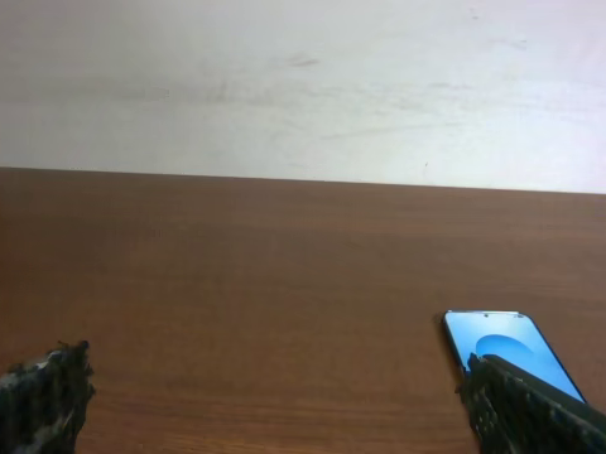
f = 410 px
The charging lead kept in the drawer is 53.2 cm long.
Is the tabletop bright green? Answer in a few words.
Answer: No, it's dark brown.
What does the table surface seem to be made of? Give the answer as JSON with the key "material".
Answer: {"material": "wood"}
camera to the surface at <34, 261> distance pls
Answer: 429 millimeters
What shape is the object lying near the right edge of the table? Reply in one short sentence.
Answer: It is a flat rectangle with rounded corners.
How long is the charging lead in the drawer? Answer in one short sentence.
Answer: The charging lead is 53.2 cm long.
At what distance from the camera does the pale wall at <321, 87> appear?
Answer: 566 millimeters
